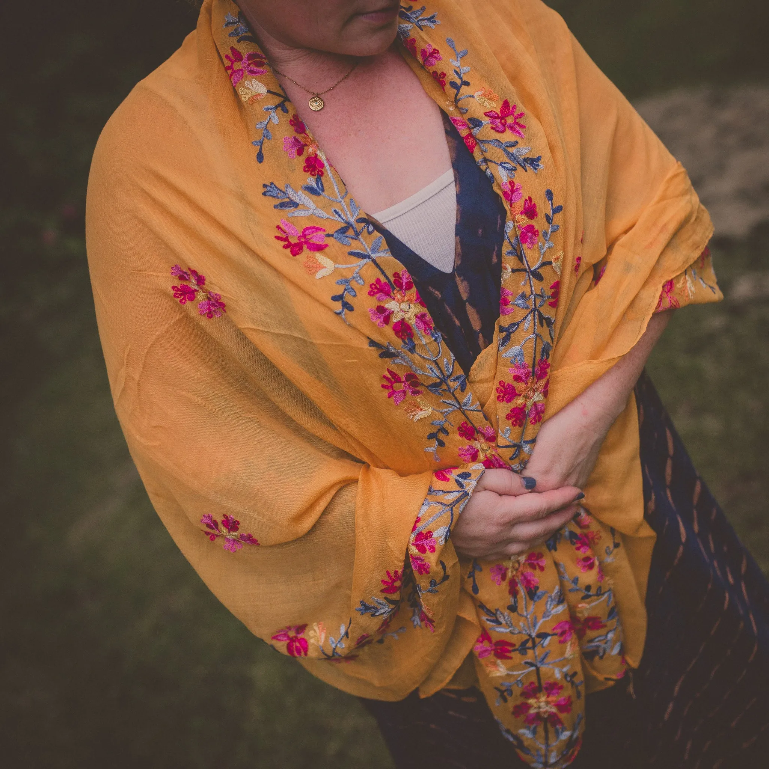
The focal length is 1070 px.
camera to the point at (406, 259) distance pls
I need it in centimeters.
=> Approximately 116.2 cm.
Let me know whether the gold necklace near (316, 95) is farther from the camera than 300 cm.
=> No.
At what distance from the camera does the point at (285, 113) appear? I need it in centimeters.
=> Approximately 115.8 cm.
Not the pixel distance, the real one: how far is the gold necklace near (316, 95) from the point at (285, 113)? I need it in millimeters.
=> Approximately 57 mm.
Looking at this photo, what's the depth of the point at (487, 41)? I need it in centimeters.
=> Approximately 122.4 cm.
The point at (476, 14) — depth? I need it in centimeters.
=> Approximately 122.6 cm.
